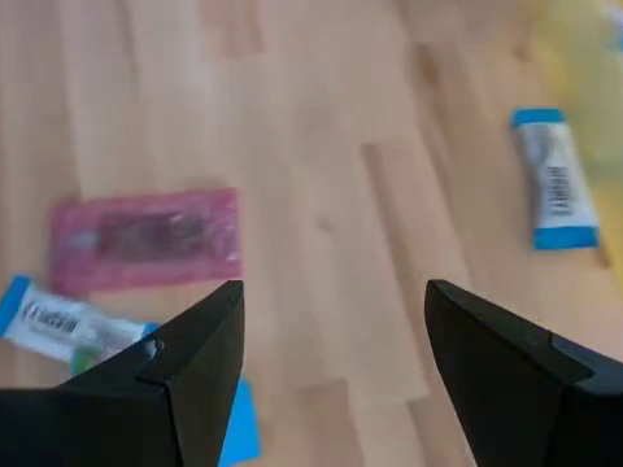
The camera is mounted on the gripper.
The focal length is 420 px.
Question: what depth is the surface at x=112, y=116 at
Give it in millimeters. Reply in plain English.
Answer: The surface at x=112, y=116 is at a depth of 271 millimeters.

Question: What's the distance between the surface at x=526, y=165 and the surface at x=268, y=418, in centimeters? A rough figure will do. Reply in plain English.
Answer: The actual distance between the surface at x=526, y=165 and the surface at x=268, y=418 is close to 22 centimeters.

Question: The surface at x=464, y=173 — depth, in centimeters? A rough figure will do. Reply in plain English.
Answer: The depth of the surface at x=464, y=173 is 27 centimeters.

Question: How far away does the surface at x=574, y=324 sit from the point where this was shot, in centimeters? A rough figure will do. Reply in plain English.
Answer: In camera coordinates, the surface at x=574, y=324 has a depth of 25 centimeters.

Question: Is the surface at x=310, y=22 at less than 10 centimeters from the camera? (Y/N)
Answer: N

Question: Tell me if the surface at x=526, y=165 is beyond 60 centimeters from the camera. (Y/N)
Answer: N

